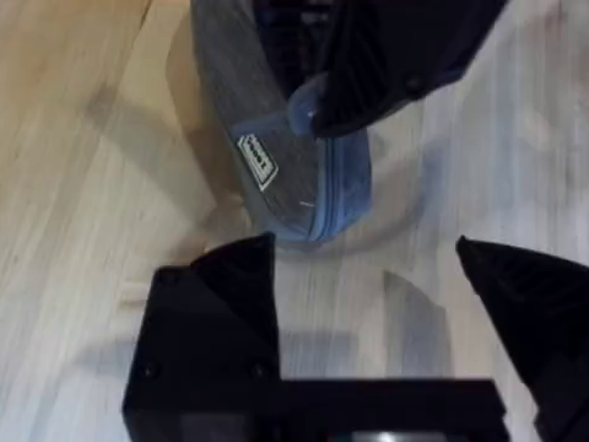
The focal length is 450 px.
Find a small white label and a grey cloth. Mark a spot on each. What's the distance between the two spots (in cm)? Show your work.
Small white label: pixel (261, 163), depth ≈ 25.7 cm
Grey cloth: pixel (308, 197), depth ≈ 23.7 cm
Offset across the image ≈ 3.2 cm
Depth offset = 25.7 - 23.7 = 2.0 cm
Total distance = √(offset across the image² + depth offset²) = √(3.2² + 2.0²) = 3.8 cm
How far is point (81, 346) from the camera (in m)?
0.274
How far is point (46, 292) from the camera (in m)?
0.284
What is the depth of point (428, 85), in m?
0.137
